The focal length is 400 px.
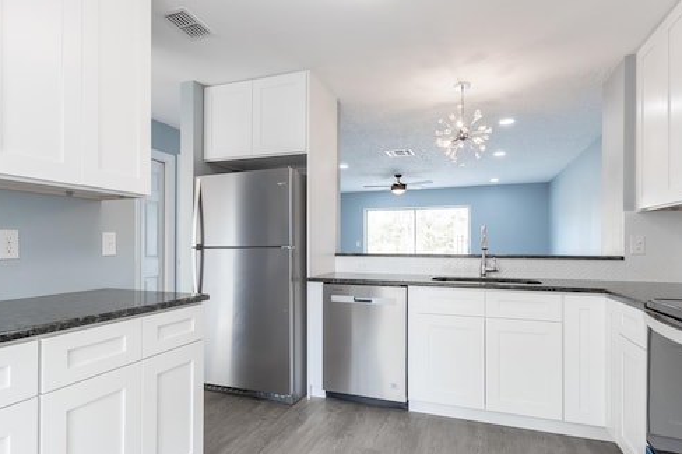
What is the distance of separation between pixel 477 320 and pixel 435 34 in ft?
6.04

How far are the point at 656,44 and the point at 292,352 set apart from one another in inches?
119

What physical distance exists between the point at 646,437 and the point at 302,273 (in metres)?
2.13

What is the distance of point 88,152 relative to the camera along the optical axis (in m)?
1.64

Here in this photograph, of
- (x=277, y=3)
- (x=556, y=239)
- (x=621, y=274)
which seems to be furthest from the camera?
(x=556, y=239)

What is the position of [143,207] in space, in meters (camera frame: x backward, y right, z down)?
(-3.96, -1.99, -0.19)

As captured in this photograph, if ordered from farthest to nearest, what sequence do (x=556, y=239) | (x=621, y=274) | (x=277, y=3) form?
(x=556, y=239) > (x=621, y=274) > (x=277, y=3)

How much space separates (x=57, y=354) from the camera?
47.3 inches

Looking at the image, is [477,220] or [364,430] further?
[477,220]

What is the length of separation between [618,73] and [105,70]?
131 inches

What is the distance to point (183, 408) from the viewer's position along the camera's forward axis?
5.68 feet

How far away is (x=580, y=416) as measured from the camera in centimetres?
243

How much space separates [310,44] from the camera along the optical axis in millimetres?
2702

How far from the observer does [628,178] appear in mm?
2827

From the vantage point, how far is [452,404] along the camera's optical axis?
2.68 meters

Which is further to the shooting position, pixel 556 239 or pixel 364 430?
pixel 556 239

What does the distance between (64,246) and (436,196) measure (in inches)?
332

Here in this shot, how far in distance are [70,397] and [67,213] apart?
0.96 metres

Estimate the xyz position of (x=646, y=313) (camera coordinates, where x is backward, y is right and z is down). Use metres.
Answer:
(-1.76, 1.29, 0.37)

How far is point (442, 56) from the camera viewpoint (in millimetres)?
2932

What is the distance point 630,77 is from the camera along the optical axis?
2902mm

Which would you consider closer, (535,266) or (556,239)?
(535,266)

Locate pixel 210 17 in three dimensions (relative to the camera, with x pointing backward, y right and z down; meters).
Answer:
(-2.36, -0.77, -1.22)
